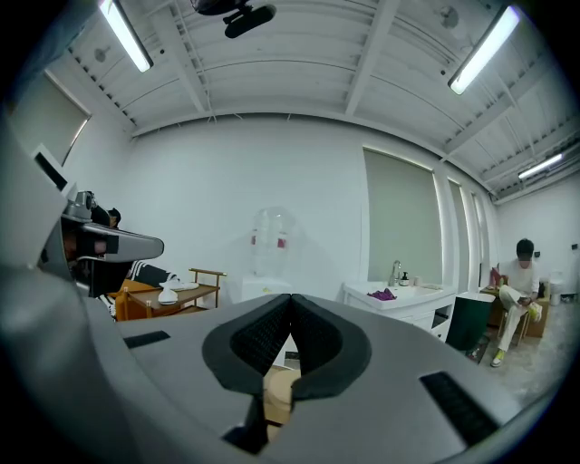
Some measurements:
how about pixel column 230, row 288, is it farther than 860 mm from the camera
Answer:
yes
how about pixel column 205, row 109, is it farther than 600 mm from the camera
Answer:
yes
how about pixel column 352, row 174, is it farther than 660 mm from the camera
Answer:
yes
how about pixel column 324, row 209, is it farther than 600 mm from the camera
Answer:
yes
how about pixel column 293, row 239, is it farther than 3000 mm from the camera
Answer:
no
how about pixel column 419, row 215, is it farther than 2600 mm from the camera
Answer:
no
